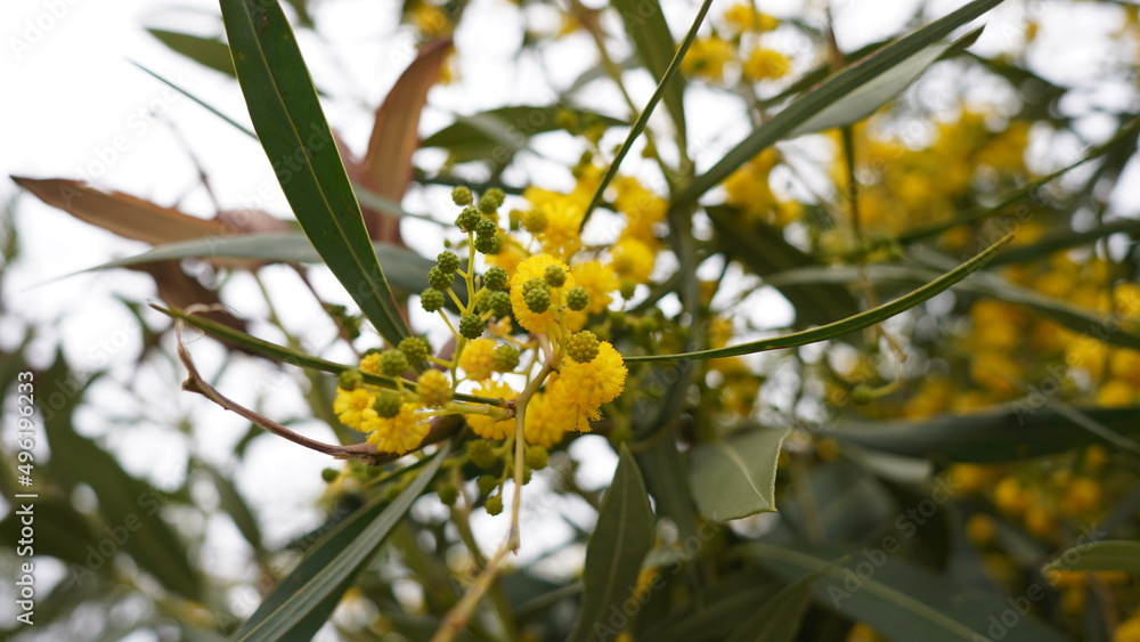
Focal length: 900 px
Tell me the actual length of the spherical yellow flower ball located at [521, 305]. 1.3 cm
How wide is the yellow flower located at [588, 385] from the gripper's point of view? 1.3 cm
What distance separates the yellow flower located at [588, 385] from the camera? 14.6 cm
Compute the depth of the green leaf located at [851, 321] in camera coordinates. 13.8 cm
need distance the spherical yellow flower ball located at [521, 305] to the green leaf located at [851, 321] 5.2 cm
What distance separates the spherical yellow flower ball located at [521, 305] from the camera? 14.7 cm
